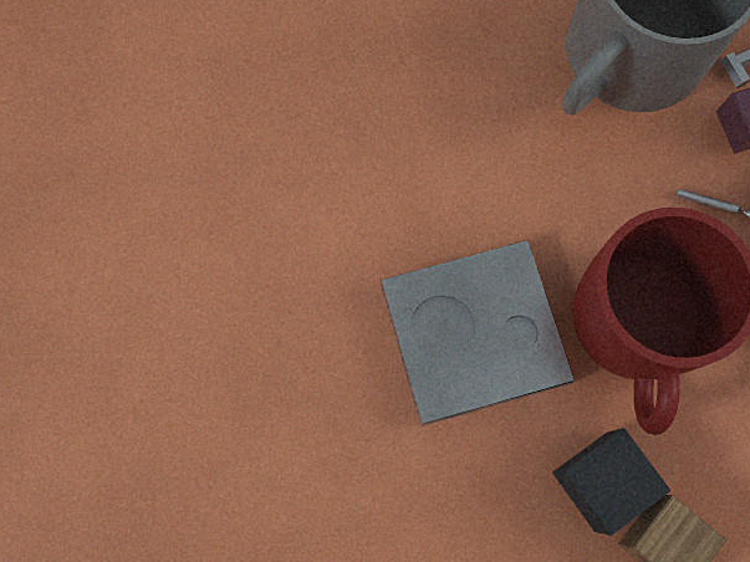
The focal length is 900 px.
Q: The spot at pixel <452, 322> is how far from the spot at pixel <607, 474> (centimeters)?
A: 11 centimeters
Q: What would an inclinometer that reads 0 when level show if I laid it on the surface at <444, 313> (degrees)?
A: 0°
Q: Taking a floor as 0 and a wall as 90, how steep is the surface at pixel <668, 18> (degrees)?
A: 0°
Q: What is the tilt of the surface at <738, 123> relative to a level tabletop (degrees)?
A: 89°
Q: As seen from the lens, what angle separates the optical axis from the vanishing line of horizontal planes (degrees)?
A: 77°
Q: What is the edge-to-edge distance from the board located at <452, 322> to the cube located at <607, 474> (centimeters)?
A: 3 centimeters
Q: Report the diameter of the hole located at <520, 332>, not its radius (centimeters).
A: 2 centimeters
